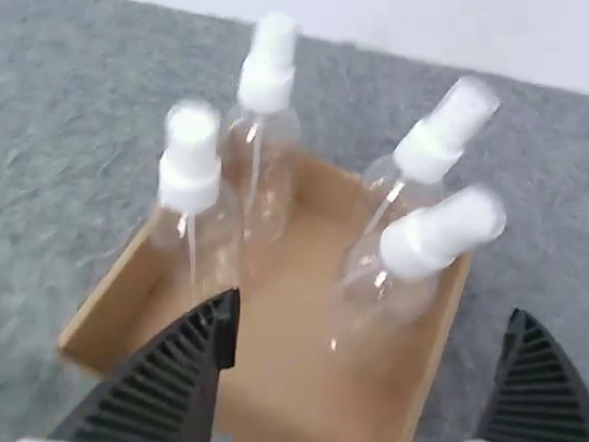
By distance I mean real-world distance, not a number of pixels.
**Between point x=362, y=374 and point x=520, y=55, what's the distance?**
Around 36.2 centimetres, point to point.

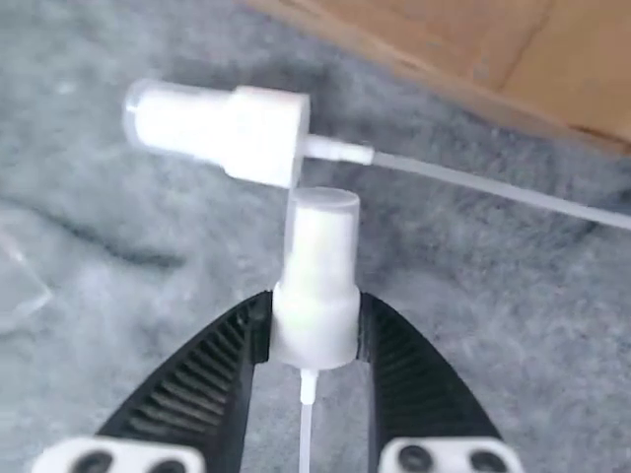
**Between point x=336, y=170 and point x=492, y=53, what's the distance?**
Around 5.0 centimetres, point to point.

